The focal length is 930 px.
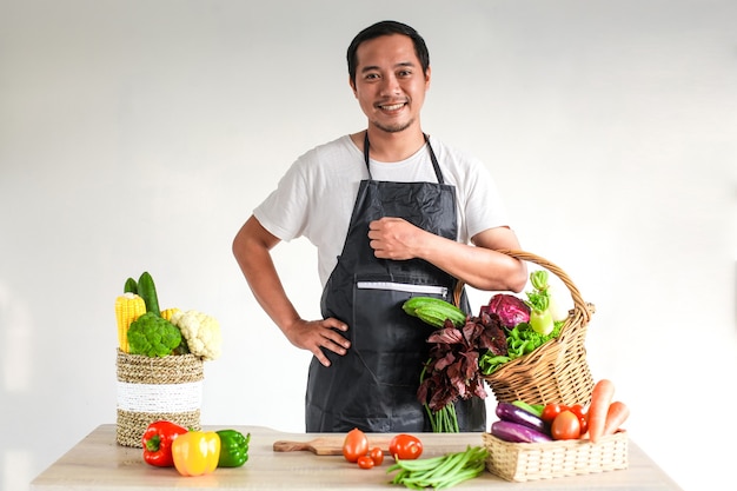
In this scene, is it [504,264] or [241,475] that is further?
[504,264]

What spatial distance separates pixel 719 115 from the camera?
492 cm

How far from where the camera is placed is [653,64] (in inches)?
194

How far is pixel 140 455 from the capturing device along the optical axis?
2.35 meters

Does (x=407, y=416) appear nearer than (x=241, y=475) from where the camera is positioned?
No

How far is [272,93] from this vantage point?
489 cm

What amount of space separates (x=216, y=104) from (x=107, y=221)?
0.84m

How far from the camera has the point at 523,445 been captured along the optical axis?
2.09 m

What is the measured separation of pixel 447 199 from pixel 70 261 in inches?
102

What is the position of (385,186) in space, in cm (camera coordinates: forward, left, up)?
(303, -6, 19)

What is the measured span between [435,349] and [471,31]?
257 cm

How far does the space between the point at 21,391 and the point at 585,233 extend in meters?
3.09

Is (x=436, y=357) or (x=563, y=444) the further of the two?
(x=436, y=357)

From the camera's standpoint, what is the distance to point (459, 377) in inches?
105

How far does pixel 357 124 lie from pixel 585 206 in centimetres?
129

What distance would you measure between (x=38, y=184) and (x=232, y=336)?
129cm

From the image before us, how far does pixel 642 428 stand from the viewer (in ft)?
16.3

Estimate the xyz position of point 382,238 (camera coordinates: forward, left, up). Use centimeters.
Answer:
(287, -4, 2)

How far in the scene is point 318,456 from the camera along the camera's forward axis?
2352 mm

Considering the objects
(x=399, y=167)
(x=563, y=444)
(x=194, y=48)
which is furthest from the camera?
(x=194, y=48)

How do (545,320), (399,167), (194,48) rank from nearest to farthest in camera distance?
(545,320) → (399,167) → (194,48)

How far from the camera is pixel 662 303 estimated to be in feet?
16.2

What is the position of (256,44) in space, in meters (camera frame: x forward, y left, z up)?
(4.87, 0.59, 1.05)
